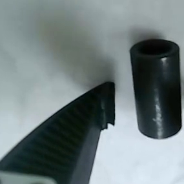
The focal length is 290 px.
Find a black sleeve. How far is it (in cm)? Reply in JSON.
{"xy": [157, 88], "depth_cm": 11.3}
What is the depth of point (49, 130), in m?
0.101
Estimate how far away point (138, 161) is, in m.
0.142
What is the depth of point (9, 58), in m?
0.116
